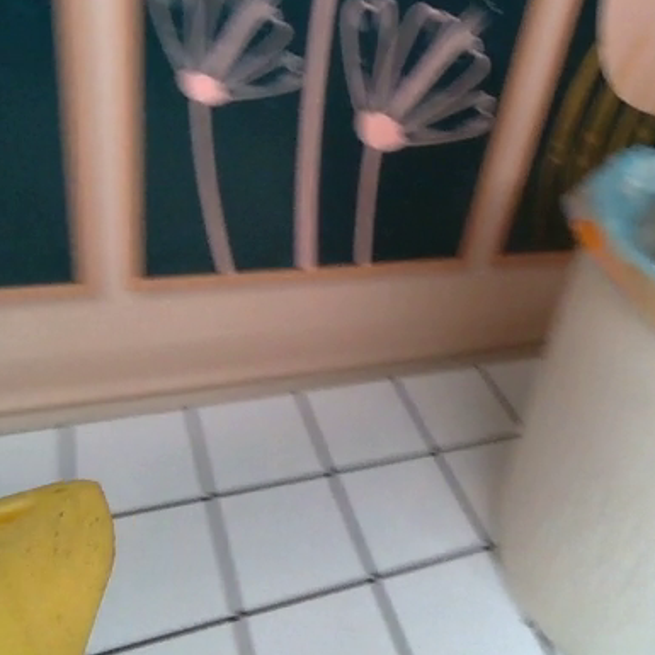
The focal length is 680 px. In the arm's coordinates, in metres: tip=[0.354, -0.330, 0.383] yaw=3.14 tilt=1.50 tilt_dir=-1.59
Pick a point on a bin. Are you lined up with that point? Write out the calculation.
Bin: pixel (652, 412)
Going straight down, the gripper lands: below the picture
Error right in the picture ≈ 0.163 m
Error up in the picture ≈ 0.200 m
Picture right, in the arm's axes = (cos(yaw), sin(yaw)) = (cos(3.14), sin(3.14)) = (-1.000, 0.002)
Picture up, in the arm's axes = (-sin(yaw), cos(yaw)) = (-0.002, -1.000)
Move = error right * picture right + error up * picture up = 0.163 * (-1.000, 0.002) + 0.200 * (-0.002, -1.000) = (-0.163, -0.200) m
Goal = tip + move = (0.354, -0.330) + (-0.163, -0.200) = (0.191, -0.530) m
Length of the move = sqrt((-0.163)^2 + (-0.200)^2) = 0.258 m
Lined up (within 0.02 m)? 0.258 >= 0.02, so no
